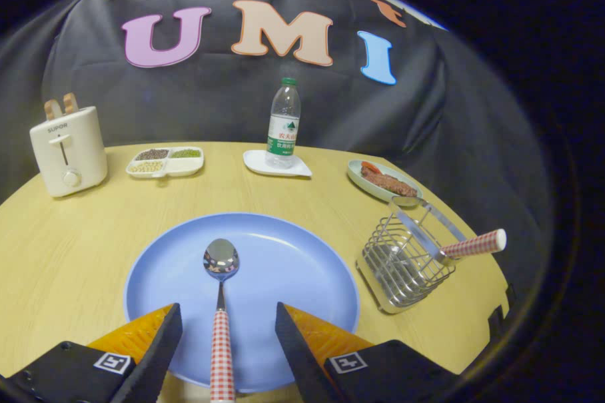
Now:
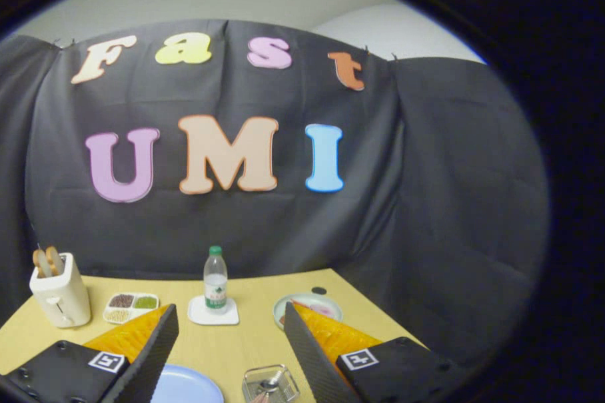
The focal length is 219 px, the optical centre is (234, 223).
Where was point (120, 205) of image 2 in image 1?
[157, 70]
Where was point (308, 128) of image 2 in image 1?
[360, 33]
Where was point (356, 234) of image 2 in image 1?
[405, 133]
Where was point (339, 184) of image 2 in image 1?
[392, 81]
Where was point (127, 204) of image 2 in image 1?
[165, 68]
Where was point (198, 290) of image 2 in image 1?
[250, 152]
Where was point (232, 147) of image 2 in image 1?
[288, 26]
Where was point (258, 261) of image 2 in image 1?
[310, 132]
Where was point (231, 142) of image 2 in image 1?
[288, 22]
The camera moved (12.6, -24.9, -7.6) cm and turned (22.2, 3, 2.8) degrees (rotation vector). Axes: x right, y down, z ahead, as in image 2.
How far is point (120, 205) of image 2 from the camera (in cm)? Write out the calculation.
Same point in image 1: (157, 70)
Lens distortion: too large to triangulate
Estimated depth: about 73.1 cm
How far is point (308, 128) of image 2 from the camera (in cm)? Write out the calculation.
Same point in image 1: (360, 33)
Lens distortion: too large to triangulate
Estimated depth: about 73.9 cm
